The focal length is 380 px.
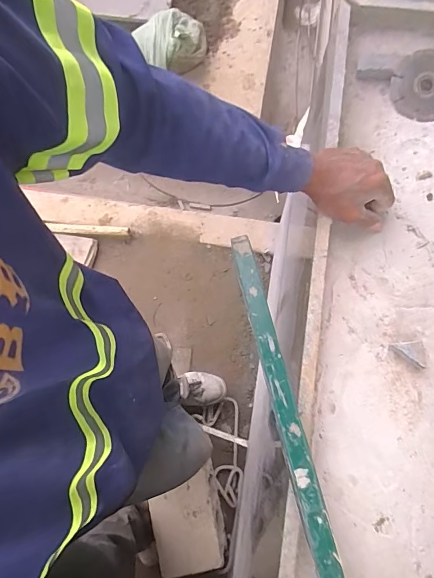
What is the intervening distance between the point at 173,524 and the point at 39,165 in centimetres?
112.2

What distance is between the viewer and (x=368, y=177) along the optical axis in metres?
0.457

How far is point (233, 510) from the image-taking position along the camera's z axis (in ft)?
4.128

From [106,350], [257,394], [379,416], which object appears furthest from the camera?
[257,394]

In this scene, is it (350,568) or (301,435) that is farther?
(350,568)

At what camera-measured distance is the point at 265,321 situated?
404 mm

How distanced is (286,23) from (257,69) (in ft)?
1.358

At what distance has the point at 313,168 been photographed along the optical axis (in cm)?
45.3

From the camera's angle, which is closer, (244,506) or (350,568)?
(350,568)

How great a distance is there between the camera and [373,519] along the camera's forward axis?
42.2 cm

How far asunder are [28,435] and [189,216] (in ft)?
4.415

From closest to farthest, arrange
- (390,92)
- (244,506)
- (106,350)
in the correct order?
(106,350)
(390,92)
(244,506)

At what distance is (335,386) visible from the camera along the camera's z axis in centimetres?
46.6

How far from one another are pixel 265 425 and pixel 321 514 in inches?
40.89

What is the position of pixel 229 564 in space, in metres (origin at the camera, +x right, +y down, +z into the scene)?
(0.039, 0.882, 1.184)

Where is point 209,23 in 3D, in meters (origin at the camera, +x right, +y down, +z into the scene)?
(-0.032, -1.251, 1.811)

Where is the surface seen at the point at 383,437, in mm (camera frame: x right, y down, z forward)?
(202, 180, 447)

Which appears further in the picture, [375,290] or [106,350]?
[375,290]

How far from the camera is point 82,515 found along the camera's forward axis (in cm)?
31.9

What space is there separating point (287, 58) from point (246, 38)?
22.5 centimetres

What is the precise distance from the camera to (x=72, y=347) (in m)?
0.292

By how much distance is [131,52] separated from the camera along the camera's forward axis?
32.1 cm

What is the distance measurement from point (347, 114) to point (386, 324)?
0.316 metres
